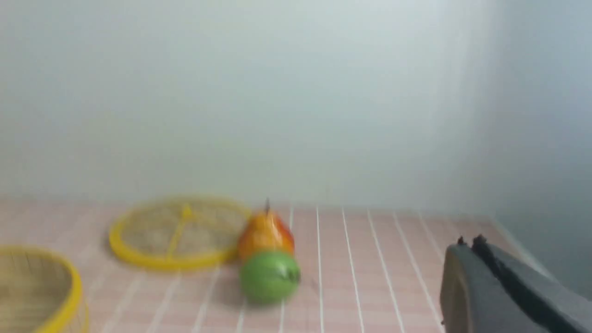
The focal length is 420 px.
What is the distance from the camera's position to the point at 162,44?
0.603 metres

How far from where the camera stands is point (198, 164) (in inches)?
26.67

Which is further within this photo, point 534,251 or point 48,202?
point 534,251

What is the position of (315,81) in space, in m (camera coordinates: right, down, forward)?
(0.016, -0.138, 0.623)

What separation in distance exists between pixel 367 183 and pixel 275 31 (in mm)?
279

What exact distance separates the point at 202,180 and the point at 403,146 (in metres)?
0.330

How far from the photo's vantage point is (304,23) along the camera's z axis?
1.941 ft

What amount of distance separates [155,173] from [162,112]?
0.343ft

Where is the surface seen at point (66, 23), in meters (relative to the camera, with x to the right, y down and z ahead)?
(-0.335, -0.212, 0.592)

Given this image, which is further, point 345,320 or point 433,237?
point 433,237

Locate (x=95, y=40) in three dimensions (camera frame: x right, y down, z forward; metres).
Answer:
(-0.298, -0.190, 0.601)

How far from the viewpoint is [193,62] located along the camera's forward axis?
2.008 feet

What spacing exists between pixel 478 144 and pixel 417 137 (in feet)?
0.326

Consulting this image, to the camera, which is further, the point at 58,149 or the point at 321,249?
the point at 58,149

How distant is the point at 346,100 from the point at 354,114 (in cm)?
2.7

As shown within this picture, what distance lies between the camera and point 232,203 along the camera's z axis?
0.678 metres

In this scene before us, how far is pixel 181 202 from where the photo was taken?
0.662 meters

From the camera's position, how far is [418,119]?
2.123 feet

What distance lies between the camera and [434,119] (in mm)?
647

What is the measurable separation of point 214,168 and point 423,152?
33.7cm

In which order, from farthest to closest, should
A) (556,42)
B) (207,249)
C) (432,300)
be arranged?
(556,42), (207,249), (432,300)

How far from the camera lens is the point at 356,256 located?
0.579m

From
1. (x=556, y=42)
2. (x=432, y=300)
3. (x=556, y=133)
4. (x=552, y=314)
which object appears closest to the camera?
(x=552, y=314)
